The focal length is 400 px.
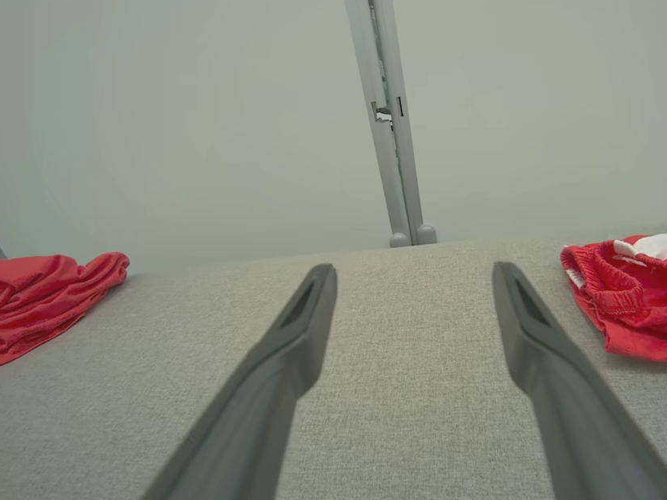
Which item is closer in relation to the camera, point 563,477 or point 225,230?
point 563,477

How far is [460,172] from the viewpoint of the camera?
718 mm

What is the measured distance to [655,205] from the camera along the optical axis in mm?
658

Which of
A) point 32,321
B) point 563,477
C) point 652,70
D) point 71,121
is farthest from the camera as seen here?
point 71,121

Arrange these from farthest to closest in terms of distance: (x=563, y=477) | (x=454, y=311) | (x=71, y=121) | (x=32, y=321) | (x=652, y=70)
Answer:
(x=71, y=121) → (x=652, y=70) → (x=32, y=321) → (x=454, y=311) → (x=563, y=477)

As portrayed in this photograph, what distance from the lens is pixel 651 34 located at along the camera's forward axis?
0.542 metres

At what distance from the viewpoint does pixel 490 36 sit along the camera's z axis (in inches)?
23.71

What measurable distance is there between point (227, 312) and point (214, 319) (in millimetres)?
14

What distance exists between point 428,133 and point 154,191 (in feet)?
1.858

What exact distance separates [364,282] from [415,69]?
0.434 meters

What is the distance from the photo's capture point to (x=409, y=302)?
357 millimetres

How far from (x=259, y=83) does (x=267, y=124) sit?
71 mm

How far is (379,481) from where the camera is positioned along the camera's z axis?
22.0cm

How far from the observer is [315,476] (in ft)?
0.770

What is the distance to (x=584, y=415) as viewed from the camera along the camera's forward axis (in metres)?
0.059

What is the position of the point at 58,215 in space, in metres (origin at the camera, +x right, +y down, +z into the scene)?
(-0.597, -0.076, 0.945)

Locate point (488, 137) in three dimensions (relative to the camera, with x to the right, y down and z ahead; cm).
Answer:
(27.8, -20.5, 67.7)

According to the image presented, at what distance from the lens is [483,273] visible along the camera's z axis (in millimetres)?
373

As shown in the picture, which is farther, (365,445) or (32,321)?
(32,321)

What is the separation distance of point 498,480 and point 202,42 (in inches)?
30.05

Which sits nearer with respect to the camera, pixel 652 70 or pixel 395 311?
pixel 395 311

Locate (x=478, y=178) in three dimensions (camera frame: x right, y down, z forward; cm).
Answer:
(27.4, -13.6, 71.6)

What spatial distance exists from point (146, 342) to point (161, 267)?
0.582 metres
